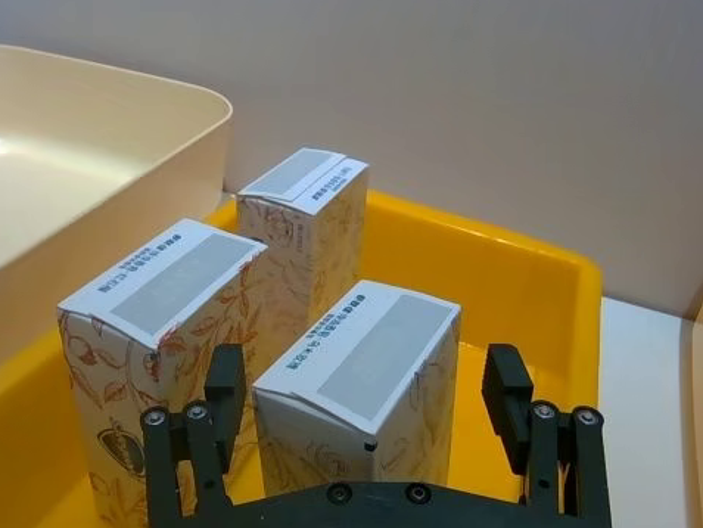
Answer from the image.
Is the spot at (391, 503) nearer to the camera than the yellow tray at (543, 291), or the other way round?
A) the spot at (391, 503) B) the yellow tray at (543, 291)
-> A
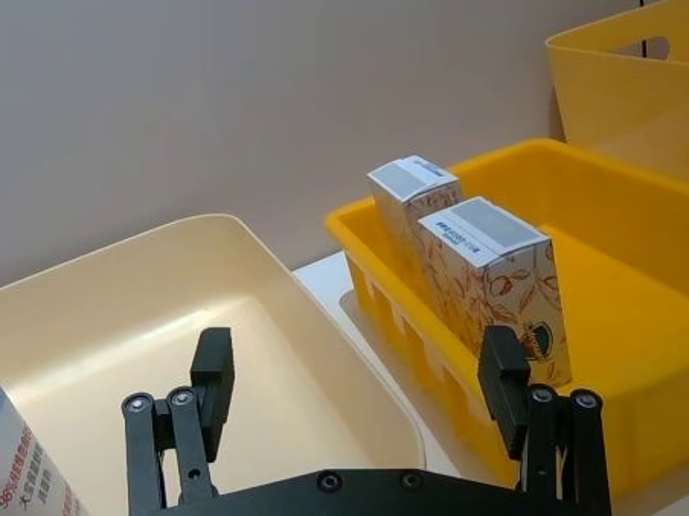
Is the spot at (232, 324) nearer to the camera than the spot at (401, 181), or the other way round?
A) the spot at (401, 181) B) the spot at (232, 324)
-> A
